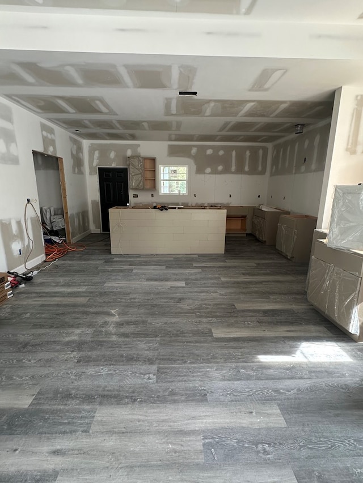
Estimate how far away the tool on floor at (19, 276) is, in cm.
353.7
